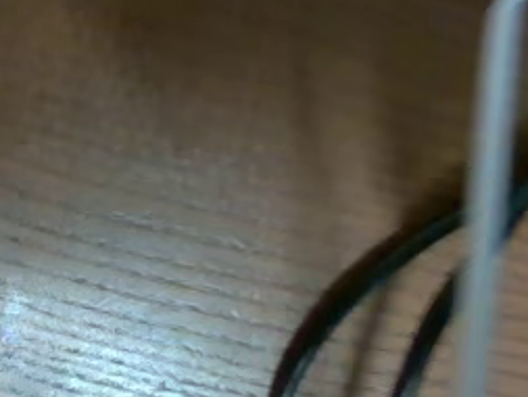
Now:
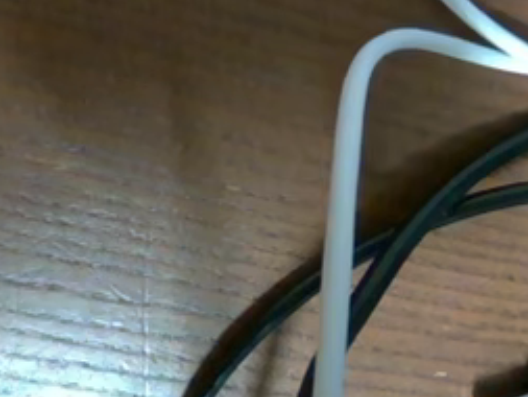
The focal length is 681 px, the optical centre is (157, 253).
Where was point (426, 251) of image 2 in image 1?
out of view
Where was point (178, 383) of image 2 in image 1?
[284, 332]
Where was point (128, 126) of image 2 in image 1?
[253, 74]
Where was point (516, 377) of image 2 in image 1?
out of view
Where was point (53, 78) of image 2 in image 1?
[184, 24]
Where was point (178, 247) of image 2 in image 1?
[293, 197]
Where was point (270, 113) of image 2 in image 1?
[393, 66]
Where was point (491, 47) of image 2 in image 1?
out of view
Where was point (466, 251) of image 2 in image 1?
out of view
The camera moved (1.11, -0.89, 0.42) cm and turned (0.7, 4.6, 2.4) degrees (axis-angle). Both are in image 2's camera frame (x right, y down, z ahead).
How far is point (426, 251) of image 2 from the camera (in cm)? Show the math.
In image 1: out of view, so can't triangulate
Depth by eye ≈ 13.5 cm
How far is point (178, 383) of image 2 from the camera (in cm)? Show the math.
In image 1: (284, 332)
Lens distortion: small
Without the rotation = (284, 332) rotated by (-0.7, -4.6, -2.4) degrees = (232, 335)
Parallax in x = 232 − 178 = 54 px
Pixels from centre = 232 − 157 = 75 px
Depth = (focal length × move right − pixels from centre × move ahead) / parallax = (681 × 1.11 − 75 × 0.42) / 54 = (755.91 − 31.5) / 54 = 724.41 / 54 = 13.4 cm
